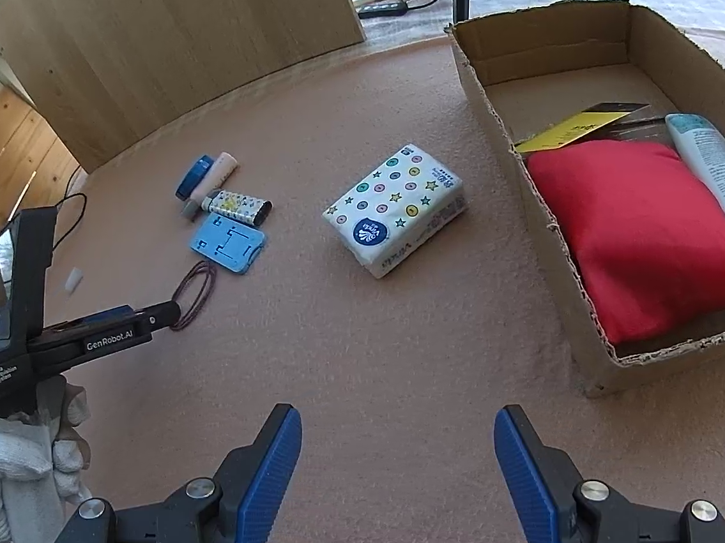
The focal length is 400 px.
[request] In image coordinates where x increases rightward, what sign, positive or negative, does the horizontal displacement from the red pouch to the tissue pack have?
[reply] negative
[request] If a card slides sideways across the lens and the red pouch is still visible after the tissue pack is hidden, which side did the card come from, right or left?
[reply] left
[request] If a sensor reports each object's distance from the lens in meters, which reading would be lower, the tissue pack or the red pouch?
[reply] the red pouch
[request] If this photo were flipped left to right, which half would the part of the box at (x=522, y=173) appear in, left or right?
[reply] left
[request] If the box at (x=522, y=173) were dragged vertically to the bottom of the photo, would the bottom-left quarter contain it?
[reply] no
